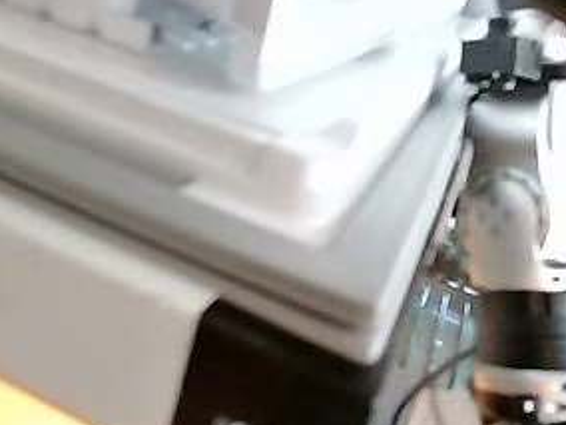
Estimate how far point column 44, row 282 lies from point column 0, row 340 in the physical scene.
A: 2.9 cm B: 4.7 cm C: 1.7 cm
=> A
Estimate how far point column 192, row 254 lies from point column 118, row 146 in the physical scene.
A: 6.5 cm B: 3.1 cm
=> A
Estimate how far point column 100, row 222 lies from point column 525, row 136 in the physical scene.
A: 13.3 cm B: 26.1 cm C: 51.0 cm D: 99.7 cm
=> B
